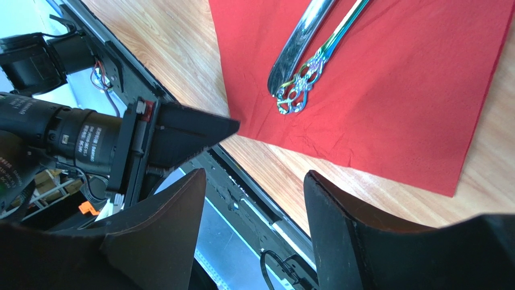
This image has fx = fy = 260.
Report the distance the red paper napkin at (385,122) lies ahead of the fingertips along the gripper's heading. In centimetres, please. Use a full sentence. The axial distance from the jaws to the red paper napkin is 3.8 cm.
In the approach direction, what's the distance between the fingertips and the shiny spoon at (295,88) (centimetres)? Use a full sentence. The shiny spoon at (295,88) lies ahead of the gripper tips, along the gripper axis, by 8.3 cm.
From the wrist camera, does the shiny spoon at (295,88) show up left or right of the gripper? Use a full sentence. In this image, the shiny spoon at (295,88) sits on the gripper's right.
I need to center on the red paper napkin. Shift left or right? Use a full sentence. In the photo, the red paper napkin is found to the right of the gripper.
Does the silver knife lie on the left-hand or right-hand side of the gripper? Use a full sentence. Measured against the claw, the silver knife lies right.
What is the remaining forward travel for the fingers to reach the silver knife (centimetres)? Use a full sentence. In the gripper's forward direction, the gap from the tips to the silver knife measures 9.3 cm.
